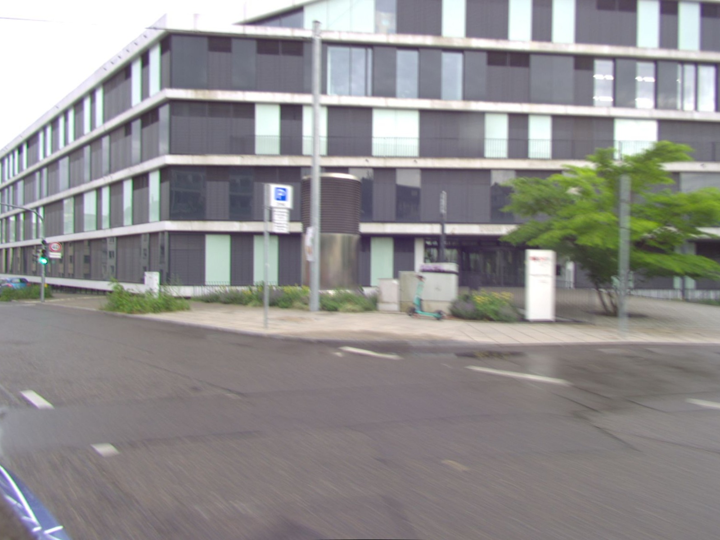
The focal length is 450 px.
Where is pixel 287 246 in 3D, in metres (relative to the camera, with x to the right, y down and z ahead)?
(-4.18, -1.30, 25.98)

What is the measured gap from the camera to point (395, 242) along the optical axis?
1037 inches

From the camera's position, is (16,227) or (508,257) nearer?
(508,257)

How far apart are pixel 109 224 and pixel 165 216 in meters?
8.99

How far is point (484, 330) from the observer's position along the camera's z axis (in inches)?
437

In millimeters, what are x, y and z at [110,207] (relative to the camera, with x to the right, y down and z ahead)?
(-17382, -4249, 31847)

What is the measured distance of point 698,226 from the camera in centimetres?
1454

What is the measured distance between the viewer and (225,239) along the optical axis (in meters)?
25.8

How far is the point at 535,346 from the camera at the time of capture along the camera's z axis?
933 cm

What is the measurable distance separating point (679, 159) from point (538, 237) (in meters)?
4.56

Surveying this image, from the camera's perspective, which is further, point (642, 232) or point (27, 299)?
point (27, 299)

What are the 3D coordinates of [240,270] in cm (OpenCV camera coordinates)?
(-682, 2, 2583)

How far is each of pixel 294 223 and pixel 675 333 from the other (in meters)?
19.1

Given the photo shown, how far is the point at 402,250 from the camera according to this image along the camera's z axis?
26.4 m

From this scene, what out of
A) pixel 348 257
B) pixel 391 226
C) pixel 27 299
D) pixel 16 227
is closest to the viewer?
pixel 348 257

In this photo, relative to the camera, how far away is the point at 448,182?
25.4m

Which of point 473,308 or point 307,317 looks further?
point 307,317

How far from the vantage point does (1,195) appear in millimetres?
57714

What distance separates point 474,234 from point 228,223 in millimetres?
13818

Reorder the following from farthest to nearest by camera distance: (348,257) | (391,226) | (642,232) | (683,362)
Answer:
(391,226)
(348,257)
(642,232)
(683,362)

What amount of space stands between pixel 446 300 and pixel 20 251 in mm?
54155

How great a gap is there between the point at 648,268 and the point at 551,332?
447 centimetres

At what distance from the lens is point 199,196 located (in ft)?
84.1
